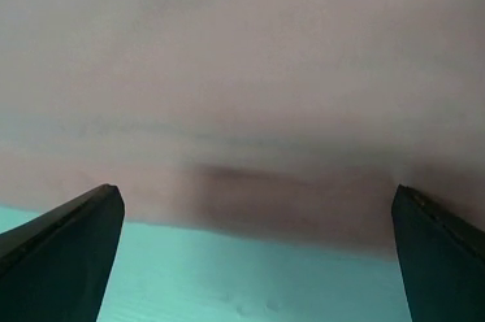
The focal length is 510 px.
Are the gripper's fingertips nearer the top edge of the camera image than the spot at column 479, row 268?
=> Yes.
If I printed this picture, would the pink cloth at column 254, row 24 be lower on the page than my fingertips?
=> No.
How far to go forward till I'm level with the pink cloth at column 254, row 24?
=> 4.5 cm.
